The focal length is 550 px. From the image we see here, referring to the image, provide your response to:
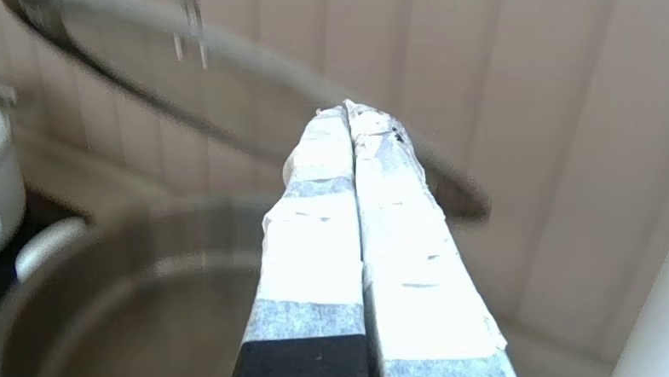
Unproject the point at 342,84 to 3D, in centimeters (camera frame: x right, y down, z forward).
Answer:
(0.6, -9.9, 51.6)

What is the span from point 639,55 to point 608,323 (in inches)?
9.36

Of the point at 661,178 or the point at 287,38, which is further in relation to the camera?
the point at 287,38

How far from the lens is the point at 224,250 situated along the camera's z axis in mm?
570

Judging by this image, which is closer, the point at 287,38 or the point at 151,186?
the point at 287,38

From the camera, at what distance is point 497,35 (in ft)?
1.409

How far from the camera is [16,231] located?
2.107 ft

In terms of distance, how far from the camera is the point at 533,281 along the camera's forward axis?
1.696 ft

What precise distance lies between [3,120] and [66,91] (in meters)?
0.108

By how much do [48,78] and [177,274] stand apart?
38.7cm

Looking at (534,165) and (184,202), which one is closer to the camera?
(534,165)

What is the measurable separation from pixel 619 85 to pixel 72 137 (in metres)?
0.693

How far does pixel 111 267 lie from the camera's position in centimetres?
50.9

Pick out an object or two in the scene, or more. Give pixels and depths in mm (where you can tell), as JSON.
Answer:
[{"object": "pot", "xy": [116, 336], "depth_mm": 498}, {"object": "lid", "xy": [116, 47]}]

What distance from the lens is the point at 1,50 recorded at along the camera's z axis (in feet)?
2.492

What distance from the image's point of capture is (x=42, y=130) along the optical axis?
2.646ft

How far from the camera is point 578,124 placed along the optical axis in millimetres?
433

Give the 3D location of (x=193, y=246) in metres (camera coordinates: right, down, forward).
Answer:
(-0.144, 0.058, 0.557)
